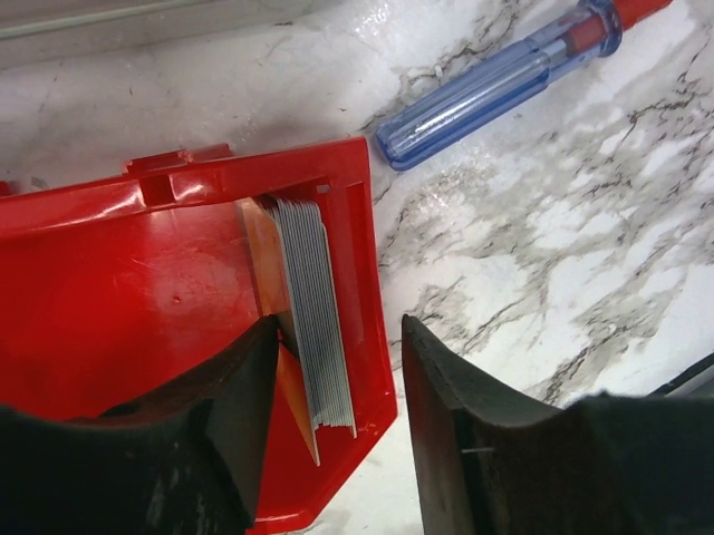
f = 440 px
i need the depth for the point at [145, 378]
19.9 cm
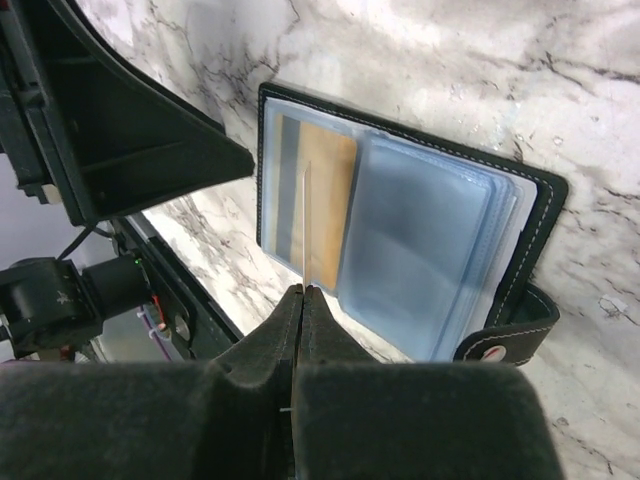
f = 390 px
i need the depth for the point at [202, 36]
24.4 cm
